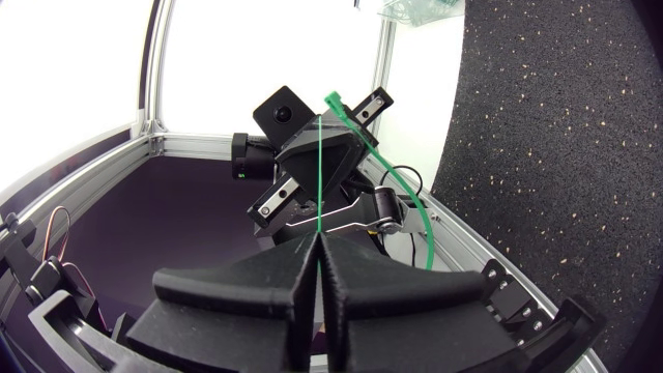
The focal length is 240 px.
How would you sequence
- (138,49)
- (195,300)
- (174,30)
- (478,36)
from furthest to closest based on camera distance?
(174,30) → (138,49) → (478,36) → (195,300)

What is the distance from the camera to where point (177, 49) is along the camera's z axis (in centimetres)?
58.0

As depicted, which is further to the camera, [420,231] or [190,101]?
[190,101]

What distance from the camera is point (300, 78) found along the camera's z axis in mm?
709

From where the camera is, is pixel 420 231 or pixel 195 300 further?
pixel 420 231

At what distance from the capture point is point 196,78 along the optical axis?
635 mm

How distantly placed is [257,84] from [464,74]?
58.5 cm

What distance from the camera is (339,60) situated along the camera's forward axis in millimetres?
708

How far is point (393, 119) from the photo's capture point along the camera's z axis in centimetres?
68.3

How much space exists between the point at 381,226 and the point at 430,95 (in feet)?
1.10

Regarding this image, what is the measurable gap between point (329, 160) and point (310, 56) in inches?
25.26

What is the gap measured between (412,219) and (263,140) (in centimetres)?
32.2

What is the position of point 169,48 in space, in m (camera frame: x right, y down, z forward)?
(-0.499, -0.414, 0.569)

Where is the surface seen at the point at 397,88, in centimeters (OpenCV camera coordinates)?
(23.0, -26.3, 66.0)

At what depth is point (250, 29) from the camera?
0.61 meters

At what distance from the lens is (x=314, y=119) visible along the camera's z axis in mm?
206

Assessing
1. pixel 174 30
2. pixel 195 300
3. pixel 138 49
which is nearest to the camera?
pixel 195 300

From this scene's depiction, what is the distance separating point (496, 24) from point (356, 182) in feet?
1.28

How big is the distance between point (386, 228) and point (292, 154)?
30.0 centimetres

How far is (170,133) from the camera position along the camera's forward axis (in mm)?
654

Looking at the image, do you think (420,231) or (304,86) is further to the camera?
(304,86)

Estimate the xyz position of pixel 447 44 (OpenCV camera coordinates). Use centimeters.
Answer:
(28.9, -30.2, 42.7)

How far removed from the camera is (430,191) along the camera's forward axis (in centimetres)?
47.6
